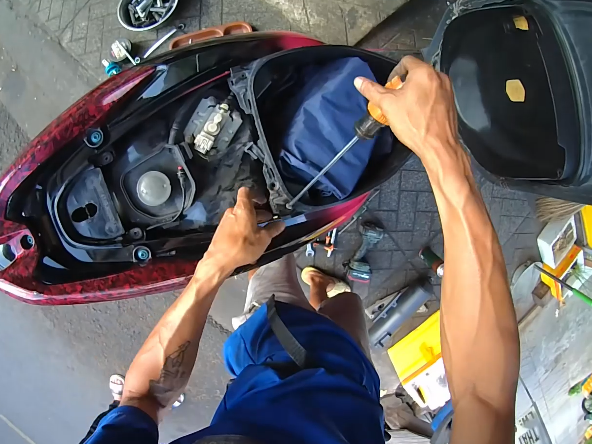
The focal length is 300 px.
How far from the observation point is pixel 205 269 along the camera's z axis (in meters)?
0.358

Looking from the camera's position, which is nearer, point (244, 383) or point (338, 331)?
point (244, 383)

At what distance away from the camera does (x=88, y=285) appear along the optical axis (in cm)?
37.3

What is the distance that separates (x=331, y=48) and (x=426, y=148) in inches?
16.70

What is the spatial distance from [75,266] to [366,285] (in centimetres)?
127.7

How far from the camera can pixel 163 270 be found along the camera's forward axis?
42.5 centimetres

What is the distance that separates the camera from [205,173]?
1.597 feet

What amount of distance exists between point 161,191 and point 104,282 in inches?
6.71

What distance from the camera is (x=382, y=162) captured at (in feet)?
1.981

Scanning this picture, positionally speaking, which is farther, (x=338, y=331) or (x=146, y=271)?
(x=338, y=331)

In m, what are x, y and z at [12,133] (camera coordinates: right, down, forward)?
(-1.617, -0.569, 1.109)

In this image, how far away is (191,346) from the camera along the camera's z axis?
0.358m

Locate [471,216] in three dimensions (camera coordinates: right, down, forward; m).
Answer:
(0.165, -0.008, 0.246)

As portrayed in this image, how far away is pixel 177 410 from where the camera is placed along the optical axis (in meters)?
1.602

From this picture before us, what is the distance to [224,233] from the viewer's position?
1.255ft

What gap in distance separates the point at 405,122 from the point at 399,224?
3.711ft

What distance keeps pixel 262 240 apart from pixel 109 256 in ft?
0.849

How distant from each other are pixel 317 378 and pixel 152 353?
0.228 meters

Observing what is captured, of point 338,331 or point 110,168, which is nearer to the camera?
point 110,168

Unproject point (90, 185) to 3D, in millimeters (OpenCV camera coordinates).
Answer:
(-323, -65, 395)

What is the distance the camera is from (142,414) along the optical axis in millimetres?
264
